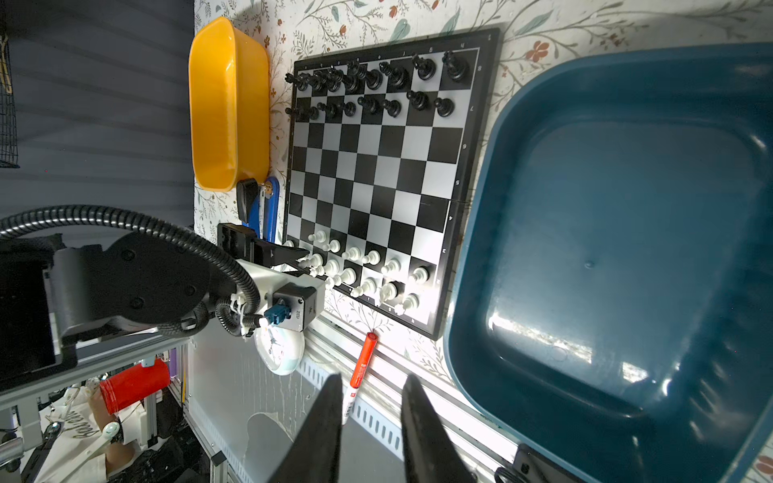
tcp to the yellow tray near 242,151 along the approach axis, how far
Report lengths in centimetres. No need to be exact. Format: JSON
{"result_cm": 37}
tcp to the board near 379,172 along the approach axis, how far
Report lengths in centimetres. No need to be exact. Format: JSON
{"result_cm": 25}
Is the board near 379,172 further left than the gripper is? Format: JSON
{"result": false}
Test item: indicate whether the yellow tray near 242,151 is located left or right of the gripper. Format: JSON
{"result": "left"}
